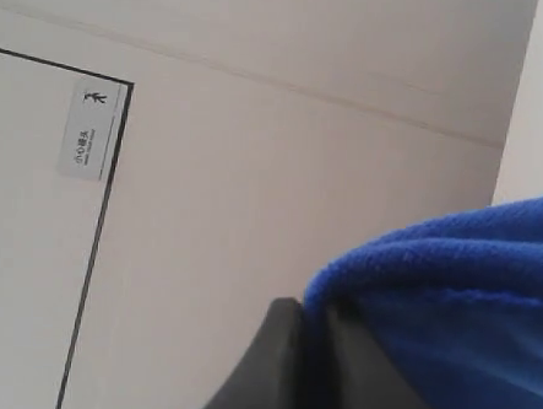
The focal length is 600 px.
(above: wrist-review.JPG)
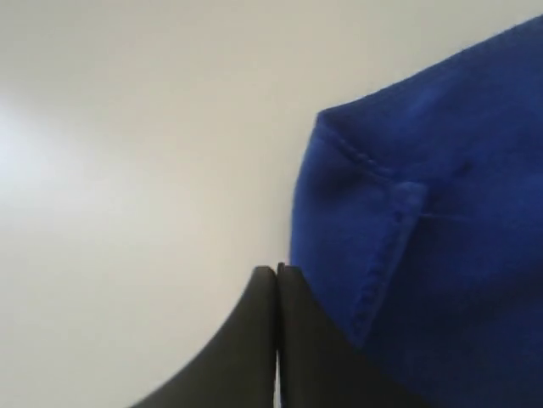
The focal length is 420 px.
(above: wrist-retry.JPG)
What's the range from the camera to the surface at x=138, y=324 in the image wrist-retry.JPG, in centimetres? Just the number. 18.1
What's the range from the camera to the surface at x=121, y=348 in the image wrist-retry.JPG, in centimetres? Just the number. 18.0
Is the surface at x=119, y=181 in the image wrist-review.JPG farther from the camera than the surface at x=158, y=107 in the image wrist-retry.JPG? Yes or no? Yes.
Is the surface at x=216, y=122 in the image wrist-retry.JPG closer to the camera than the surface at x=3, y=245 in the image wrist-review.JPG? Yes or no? Yes.
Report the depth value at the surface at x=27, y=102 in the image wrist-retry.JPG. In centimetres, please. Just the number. 26.2
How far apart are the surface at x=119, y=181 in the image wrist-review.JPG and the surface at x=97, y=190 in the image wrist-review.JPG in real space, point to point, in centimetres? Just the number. 3.0
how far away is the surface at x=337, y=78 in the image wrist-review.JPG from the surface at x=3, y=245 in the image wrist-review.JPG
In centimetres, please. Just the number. 47.7
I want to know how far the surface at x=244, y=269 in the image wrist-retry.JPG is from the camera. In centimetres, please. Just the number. 17.2
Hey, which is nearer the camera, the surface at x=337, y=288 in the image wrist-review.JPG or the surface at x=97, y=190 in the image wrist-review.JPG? surface at x=337, y=288 in the image wrist-review.JPG
